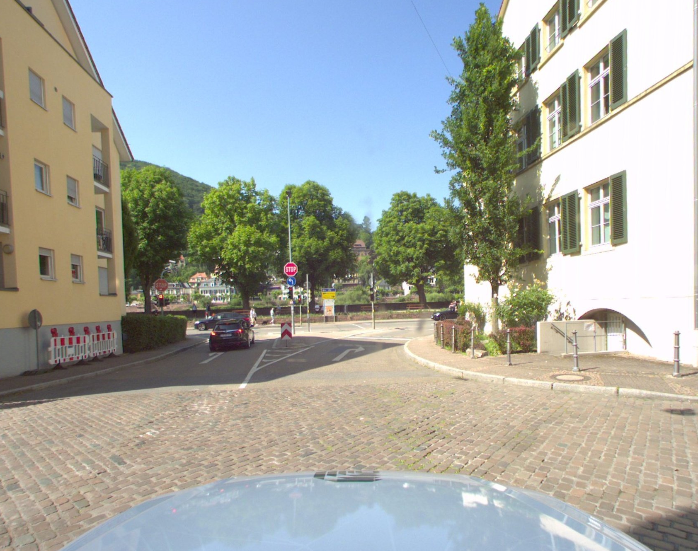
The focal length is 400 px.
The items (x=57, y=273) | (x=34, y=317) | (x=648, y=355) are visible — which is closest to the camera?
(x=648, y=355)

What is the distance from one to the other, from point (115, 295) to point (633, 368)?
18.4 meters

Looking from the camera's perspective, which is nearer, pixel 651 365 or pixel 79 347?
pixel 651 365

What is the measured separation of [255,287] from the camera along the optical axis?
44741 mm

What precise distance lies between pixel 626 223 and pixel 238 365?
38.0ft

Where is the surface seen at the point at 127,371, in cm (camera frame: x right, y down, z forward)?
(-710, 305, 1246)

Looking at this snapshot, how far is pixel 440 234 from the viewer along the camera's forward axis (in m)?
48.1

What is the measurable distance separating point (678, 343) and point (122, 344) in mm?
19112

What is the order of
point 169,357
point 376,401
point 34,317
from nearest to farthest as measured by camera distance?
point 376,401 → point 34,317 → point 169,357

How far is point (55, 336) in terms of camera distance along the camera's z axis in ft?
41.2

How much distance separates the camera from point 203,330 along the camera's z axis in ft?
117

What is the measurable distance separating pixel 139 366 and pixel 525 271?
14.6 metres

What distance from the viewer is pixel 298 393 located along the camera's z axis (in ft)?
25.6

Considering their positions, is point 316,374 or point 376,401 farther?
point 316,374

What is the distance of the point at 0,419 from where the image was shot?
635 cm

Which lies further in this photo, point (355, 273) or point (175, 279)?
point (355, 273)

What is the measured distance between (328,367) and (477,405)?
5995 mm

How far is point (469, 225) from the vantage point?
14410 millimetres

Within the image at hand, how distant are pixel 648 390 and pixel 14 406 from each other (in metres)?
11.7

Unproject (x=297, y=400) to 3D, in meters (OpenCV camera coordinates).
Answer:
(-0.95, 2.24, 7.05)

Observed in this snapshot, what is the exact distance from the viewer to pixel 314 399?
7046 mm

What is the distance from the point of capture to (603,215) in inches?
463

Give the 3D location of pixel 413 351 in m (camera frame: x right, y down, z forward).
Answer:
(2.30, 2.72, 14.21)
